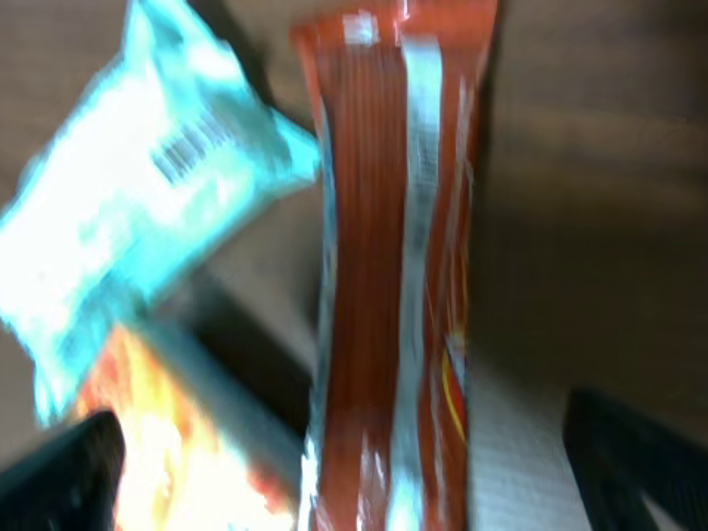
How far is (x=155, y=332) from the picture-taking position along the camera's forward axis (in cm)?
13.6

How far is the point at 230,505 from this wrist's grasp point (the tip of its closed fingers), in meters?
0.043

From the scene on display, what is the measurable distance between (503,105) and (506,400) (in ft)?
0.258

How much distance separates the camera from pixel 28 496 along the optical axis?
61 mm

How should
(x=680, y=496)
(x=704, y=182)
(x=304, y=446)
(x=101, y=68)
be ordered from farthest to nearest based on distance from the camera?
(x=101, y=68), (x=304, y=446), (x=704, y=182), (x=680, y=496)

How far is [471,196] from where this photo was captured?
0.130m

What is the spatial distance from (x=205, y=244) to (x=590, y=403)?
11.0 cm

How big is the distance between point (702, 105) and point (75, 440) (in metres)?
0.150

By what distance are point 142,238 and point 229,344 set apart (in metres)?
0.044

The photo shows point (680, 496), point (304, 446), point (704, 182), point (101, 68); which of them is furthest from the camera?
point (101, 68)

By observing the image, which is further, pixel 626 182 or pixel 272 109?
pixel 272 109

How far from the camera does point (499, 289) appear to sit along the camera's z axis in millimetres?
129

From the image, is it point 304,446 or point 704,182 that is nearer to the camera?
point 704,182

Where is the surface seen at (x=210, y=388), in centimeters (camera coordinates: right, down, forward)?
(-4.0, 3.4, 13.1)

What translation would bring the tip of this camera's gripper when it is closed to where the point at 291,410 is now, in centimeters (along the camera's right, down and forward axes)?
(-1.4, 1.0, 5.1)

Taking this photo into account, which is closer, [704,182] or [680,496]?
[680,496]

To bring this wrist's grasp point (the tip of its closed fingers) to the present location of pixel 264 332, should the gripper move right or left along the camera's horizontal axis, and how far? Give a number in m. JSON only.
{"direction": "left", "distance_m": 0.023}

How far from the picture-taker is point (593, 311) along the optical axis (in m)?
0.122

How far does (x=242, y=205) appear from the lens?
0.137m

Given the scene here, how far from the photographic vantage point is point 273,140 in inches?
5.39

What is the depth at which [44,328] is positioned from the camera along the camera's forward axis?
0.457ft

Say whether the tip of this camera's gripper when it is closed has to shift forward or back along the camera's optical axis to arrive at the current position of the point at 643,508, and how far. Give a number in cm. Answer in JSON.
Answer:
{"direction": "back", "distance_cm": 1.9}

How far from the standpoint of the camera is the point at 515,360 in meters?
0.127

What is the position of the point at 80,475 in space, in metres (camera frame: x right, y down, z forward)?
(-0.043, 0.033, 0.073)

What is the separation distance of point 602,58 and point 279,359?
0.399 ft

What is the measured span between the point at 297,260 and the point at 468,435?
70mm

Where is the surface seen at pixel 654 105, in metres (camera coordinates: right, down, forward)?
(0.074, -0.039, 0.120)
